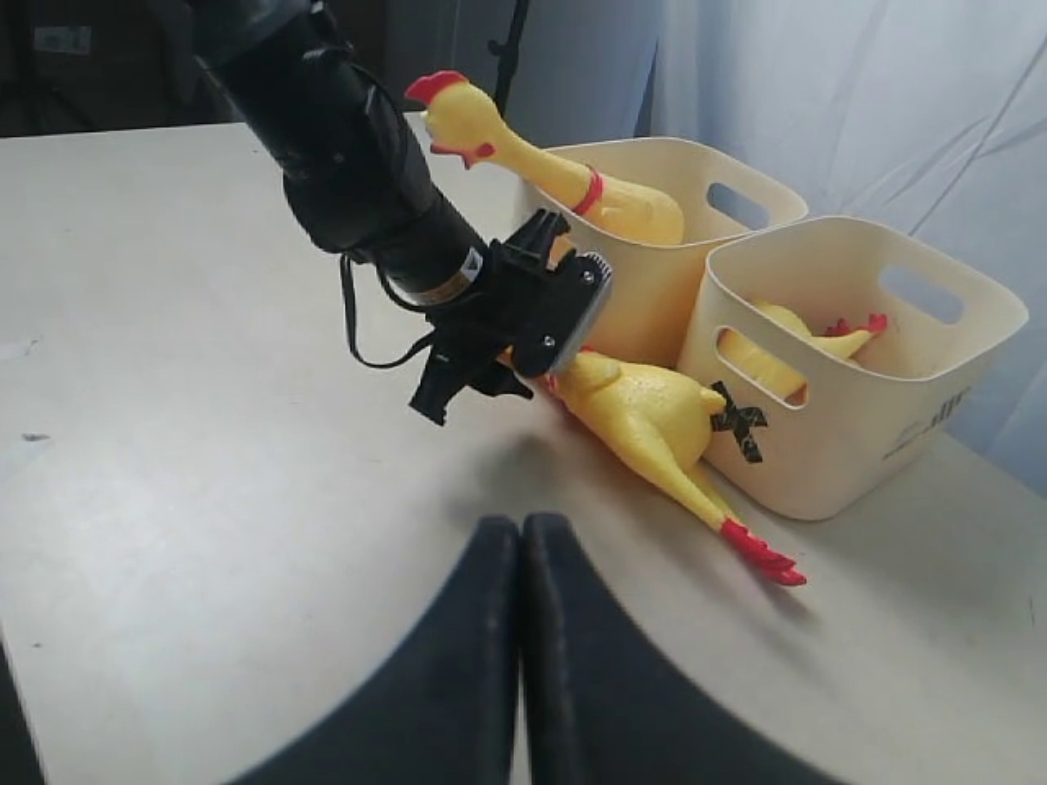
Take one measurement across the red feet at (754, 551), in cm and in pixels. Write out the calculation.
Real span ~ 6.1 cm
Edge pixels: (722, 529), (801, 583)
Span in the image = sqrt((801 - 722)**2 + (583 - 529)**2) = 96 px
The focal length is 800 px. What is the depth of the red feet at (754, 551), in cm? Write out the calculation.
Distance from the camera = focal length * real span / span in the image = 800 * 6.1 / 96 = 50.8 cm
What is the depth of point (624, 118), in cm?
136.1
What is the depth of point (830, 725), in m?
0.454
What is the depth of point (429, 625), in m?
0.086
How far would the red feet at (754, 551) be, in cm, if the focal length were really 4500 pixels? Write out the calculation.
Distance from the camera = focal length * real span / span in the image = 4500 * 6.1 / 96 = 285.9 cm
